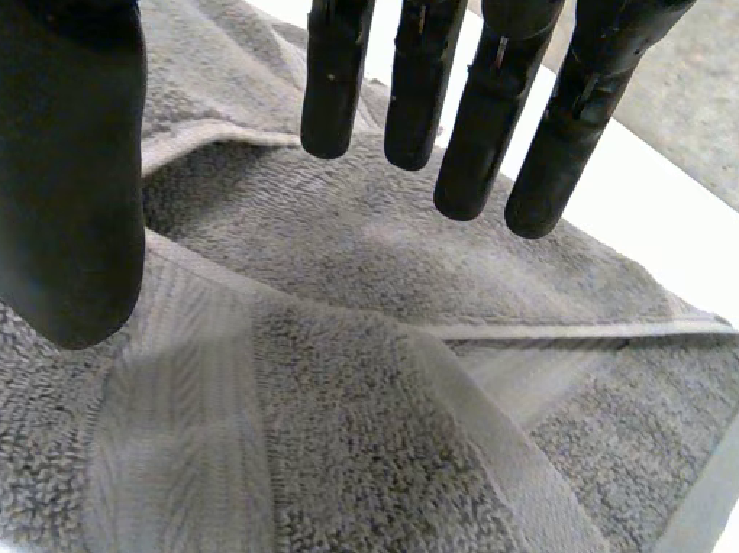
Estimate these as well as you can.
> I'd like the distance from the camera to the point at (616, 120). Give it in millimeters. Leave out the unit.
637
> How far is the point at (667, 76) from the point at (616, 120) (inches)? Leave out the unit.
2.4
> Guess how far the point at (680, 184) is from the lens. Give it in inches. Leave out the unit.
22.4
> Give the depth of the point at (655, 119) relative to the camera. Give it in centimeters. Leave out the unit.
61.5
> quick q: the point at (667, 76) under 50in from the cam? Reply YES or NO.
YES
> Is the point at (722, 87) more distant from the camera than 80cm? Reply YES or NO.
NO
